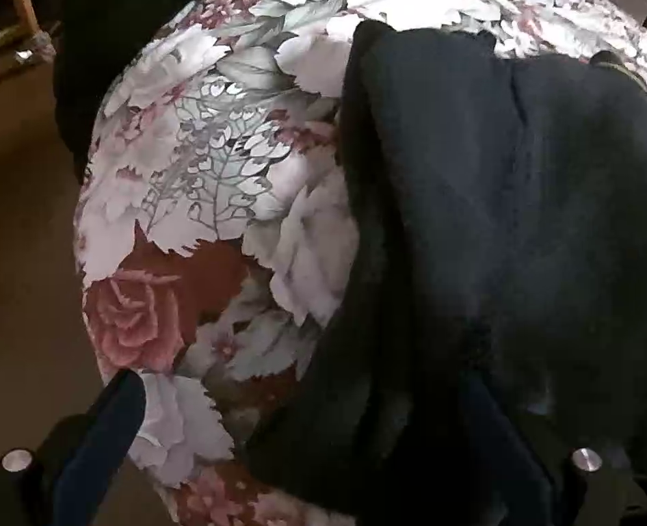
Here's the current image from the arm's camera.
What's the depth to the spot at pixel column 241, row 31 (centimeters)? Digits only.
22.1
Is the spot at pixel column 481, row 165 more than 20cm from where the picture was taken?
no
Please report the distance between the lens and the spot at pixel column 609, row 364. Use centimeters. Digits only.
10.7
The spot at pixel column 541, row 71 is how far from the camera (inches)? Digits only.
6.2
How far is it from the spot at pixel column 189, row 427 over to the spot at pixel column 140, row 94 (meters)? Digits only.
0.202
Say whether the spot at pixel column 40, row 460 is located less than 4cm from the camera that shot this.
no
